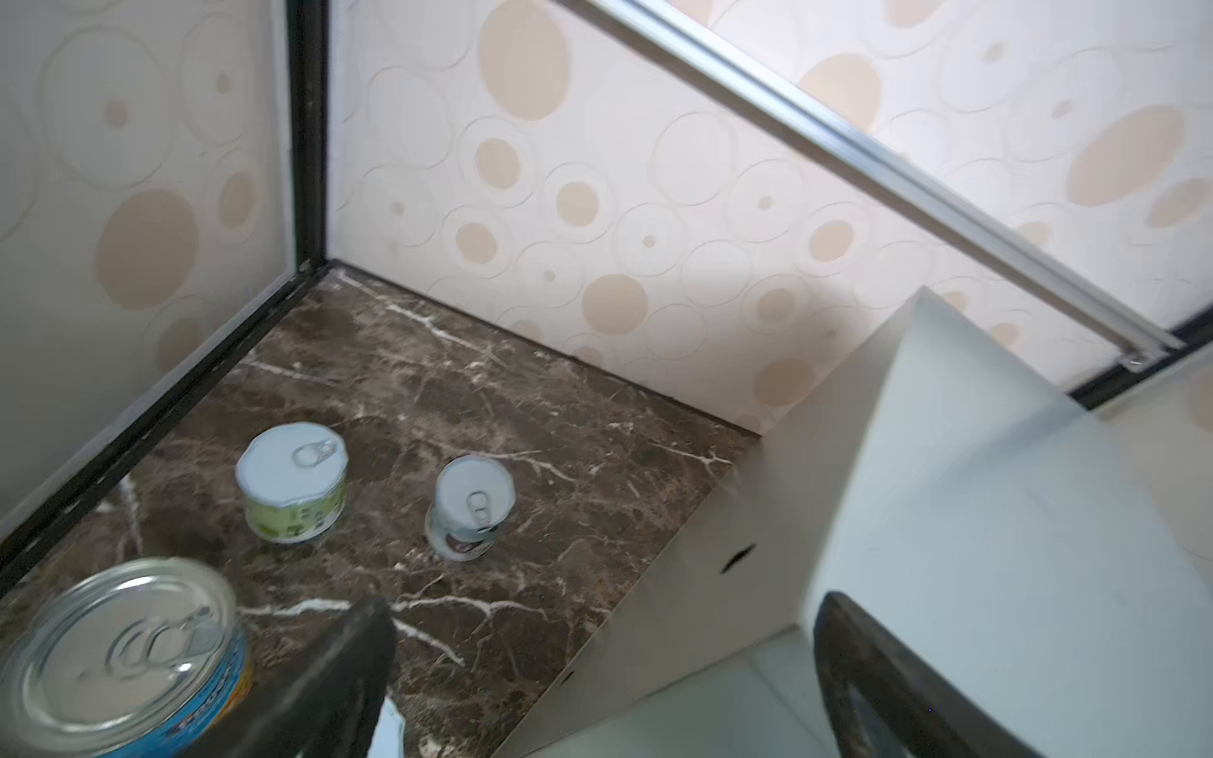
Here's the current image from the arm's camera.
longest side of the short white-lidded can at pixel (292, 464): 3.8 in
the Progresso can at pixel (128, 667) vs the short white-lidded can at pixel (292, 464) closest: the Progresso can
